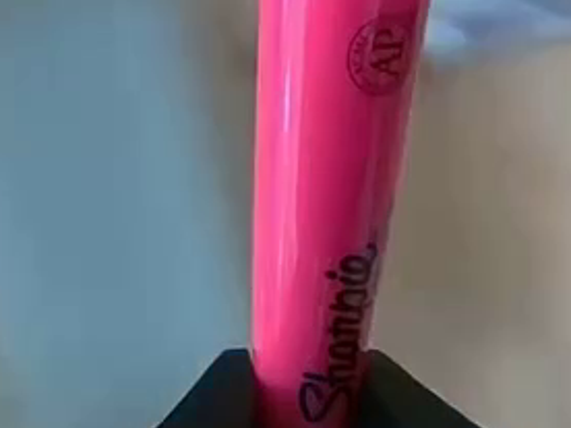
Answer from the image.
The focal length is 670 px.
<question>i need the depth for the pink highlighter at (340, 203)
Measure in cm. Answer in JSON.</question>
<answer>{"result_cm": 7.2}</answer>
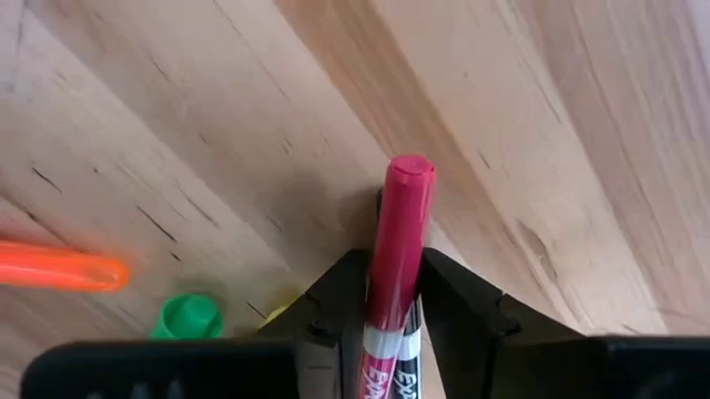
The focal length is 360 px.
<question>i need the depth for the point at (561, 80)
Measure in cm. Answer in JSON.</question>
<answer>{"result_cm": 9.1}</answer>
